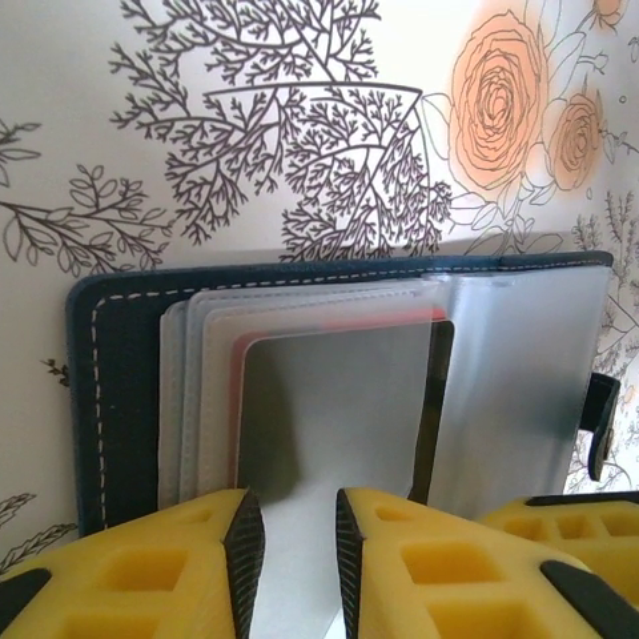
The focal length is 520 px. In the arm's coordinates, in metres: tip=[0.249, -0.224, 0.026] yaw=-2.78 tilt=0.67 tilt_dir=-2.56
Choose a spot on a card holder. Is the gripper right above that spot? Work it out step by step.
Card holder: pixel (115, 312)
Where the gripper would land: (271, 492)
Offset right in the image ~ -0.023 m
Offset up in the image ~ 0.040 m
Image right, in the arm's axes = (cos(yaw), sin(yaw)) = (cos(-2.78), sin(-2.78)) = (-0.935, -0.354)
Image up, in the arm's axes = (-sin(yaw), cos(yaw)) = (0.354, -0.935)
Move = offset right * image right + offset up * image up = -0.023 * (-0.935, -0.354) + 0.040 * (0.354, -0.935) = (0.036, -0.029) m
New position = tip + move = (0.249, -0.224) + (0.036, -0.029) = (0.285, -0.253) m
Distance to move = sqrt(0.036**2 + (-0.029)**2) = 0.046 m
Lined up (within 0.02 m)? 0.046 >= 0.02, so no
